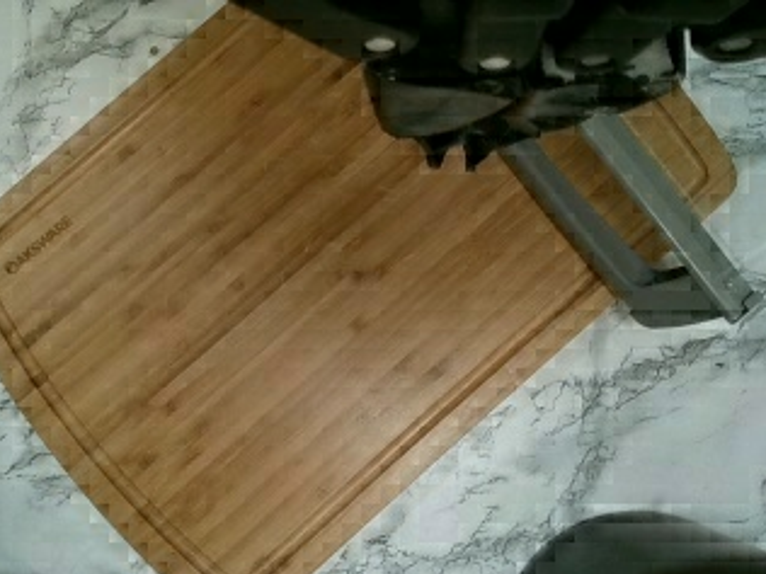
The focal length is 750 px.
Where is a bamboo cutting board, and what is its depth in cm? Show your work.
Pixel: (265, 303)
Edge pixels: (105, 109), (418, 473)
Size in the image = √((418 − 105)² + (473 − 109)²) = 480 px
Real size ≈ 29.2 cm
Distance = focal length × real size ÷ size in the image = 750 × 29.2 ÷ 480 = 45.6 cm
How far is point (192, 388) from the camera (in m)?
0.45
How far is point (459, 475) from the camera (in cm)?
44.0
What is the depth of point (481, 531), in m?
0.43
